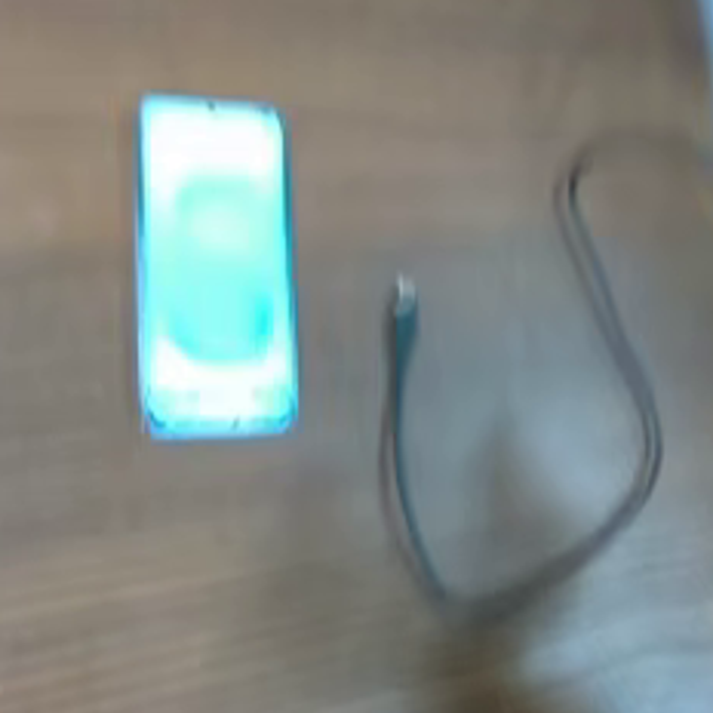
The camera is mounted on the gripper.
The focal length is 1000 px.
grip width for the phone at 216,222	7.0 centimetres.
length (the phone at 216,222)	15.6 centimetres.
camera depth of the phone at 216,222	46.3 centimetres.
